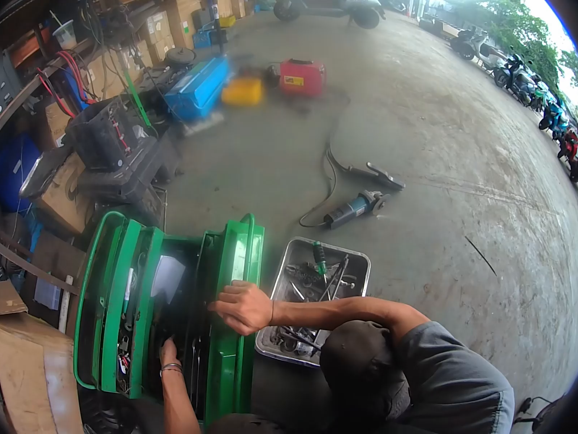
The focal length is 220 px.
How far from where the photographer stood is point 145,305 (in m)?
0.51

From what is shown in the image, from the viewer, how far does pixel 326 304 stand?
39.5 cm

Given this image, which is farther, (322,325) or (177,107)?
(177,107)

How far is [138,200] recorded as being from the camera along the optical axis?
0.60 metres

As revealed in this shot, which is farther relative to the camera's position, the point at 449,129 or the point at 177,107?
the point at 449,129

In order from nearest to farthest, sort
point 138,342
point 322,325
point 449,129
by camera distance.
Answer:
1. point 322,325
2. point 138,342
3. point 449,129

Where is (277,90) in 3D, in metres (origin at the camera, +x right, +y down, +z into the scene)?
(-0.062, -0.802, 1.251)

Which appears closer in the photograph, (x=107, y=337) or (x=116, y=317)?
(x=107, y=337)

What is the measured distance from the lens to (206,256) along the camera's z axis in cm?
56.4

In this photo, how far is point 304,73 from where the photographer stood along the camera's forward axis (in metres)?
1.19

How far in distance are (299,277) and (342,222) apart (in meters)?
0.25

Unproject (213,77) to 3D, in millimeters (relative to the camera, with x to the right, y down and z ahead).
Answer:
(-480, -917, 1189)

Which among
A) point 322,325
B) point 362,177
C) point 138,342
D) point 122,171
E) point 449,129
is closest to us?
point 322,325

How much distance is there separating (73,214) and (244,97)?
120.7cm

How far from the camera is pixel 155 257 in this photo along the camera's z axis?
23.02 inches

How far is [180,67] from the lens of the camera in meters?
1.38

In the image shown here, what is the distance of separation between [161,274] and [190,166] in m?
0.56

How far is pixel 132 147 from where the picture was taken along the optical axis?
59.3cm

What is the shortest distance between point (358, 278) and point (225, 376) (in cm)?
48.8

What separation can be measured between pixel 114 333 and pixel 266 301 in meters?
0.47

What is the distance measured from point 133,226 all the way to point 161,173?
1.216 feet

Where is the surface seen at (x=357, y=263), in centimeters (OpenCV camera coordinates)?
(22.3, 14.9, 69.0)

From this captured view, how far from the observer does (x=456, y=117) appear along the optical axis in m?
1.33
